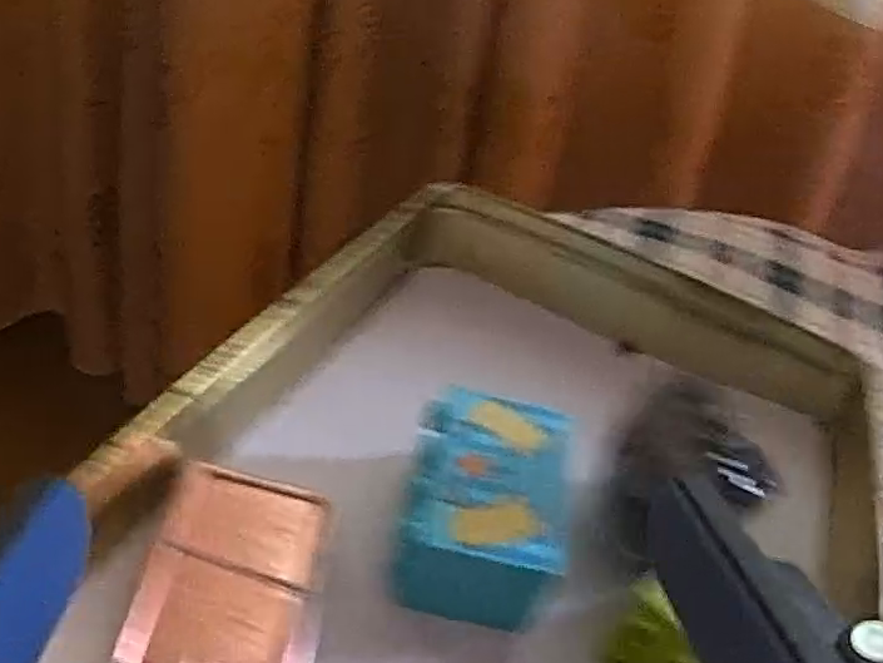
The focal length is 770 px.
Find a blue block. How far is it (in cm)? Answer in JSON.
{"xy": [481, 545], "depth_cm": 18.3}
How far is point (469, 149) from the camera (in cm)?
73.4
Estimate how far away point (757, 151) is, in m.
0.654
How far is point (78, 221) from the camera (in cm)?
88.8
